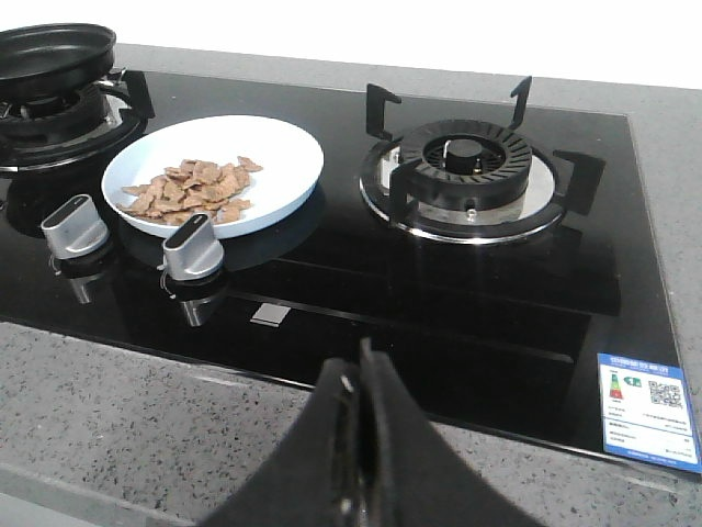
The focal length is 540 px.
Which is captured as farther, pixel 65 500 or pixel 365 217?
pixel 365 217

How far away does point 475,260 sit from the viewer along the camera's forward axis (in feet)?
1.291

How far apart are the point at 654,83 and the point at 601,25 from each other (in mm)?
97

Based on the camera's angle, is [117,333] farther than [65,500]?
Yes

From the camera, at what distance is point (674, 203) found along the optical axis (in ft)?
1.485

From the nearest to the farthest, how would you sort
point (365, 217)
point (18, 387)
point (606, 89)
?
point (18, 387)
point (365, 217)
point (606, 89)

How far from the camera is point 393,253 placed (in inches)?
15.87

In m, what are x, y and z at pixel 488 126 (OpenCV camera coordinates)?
(0.127, -0.111, 0.487)

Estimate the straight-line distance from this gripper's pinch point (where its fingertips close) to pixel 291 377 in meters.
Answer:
0.210

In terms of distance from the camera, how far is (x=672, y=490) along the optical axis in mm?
266

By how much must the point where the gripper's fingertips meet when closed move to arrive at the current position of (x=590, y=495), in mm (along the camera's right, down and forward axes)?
(115, 87, 149)

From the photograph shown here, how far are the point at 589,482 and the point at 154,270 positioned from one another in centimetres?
30.7

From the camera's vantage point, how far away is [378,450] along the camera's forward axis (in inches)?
3.12

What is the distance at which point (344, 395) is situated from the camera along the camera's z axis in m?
0.094

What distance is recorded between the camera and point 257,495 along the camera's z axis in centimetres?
6.7

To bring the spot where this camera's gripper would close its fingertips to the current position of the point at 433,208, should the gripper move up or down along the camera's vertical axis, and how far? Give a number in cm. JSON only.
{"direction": "up", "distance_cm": 6.6}

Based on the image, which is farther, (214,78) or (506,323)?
(214,78)

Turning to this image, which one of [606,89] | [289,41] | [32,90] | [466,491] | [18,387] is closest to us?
[466,491]

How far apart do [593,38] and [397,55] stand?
23.3cm

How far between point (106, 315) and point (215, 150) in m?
0.214

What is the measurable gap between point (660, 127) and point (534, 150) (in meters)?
0.161

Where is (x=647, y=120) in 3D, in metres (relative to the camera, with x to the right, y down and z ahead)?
(0.314, -0.136, 0.570)

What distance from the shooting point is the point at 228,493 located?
0.271 m

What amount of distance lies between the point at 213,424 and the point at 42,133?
37.4 cm

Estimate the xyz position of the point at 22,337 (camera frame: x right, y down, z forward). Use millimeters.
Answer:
(-211, 56, 354)

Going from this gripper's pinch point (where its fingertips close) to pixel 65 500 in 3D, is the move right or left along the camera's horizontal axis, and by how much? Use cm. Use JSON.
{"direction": "left", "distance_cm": 14.3}

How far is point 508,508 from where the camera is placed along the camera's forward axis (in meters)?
0.063
